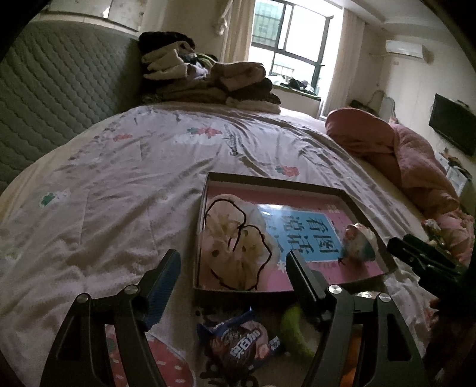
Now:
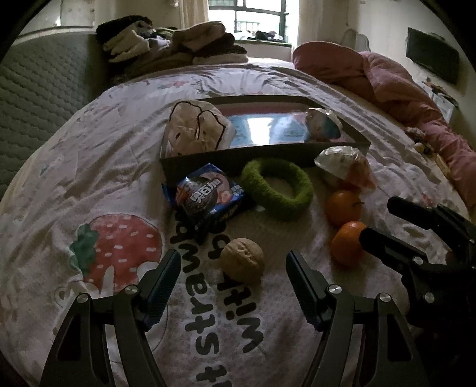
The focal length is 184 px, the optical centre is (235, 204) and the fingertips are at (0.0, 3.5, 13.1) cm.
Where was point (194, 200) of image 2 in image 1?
[234, 355]
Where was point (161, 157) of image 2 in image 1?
[196, 282]
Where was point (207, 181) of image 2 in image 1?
[247, 332]
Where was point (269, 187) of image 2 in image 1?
[305, 344]
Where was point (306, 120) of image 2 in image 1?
[346, 238]
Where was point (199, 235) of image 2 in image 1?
[232, 380]
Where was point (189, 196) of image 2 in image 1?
[229, 351]
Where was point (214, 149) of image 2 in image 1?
[255, 284]
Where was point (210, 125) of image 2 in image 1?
[253, 241]
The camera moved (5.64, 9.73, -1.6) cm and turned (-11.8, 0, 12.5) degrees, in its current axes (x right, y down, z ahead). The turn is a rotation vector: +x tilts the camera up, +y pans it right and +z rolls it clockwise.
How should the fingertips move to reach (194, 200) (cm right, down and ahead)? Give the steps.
In image 1: (234, 355)
Lens distortion: too large to triangulate
Depth ~ 14.9 cm
Right of the camera = (x - centre x) * depth / focal length = (194 - 235) * 14.9 / 184 = -3.3 cm
Down from the camera = (y - centre y) * depth / focal length = (200 - 204) * 14.9 / 184 = -0.3 cm
Offset = (right, down, depth) - fingertips = (-3.3, -0.3, 14.9) - (0.0, 3.5, 13.1) = (-3.3, -3.8, 1.8) cm
Is that point where the fingertips would close? no
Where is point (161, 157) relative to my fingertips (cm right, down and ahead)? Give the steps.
In image 1: (196, 282)
Lens distortion: too large to triangulate
Depth ~ 18.9 cm
Right of the camera ~ -8.2 cm
Down from the camera ~ -5.3 cm
Offset = (right, down, depth) - fingertips = (-8.2, -5.3, 18.9) - (0.0, 3.5, 13.1) = (-8.2, -8.8, 5.8) cm
Is that point where the fingertips would close? no
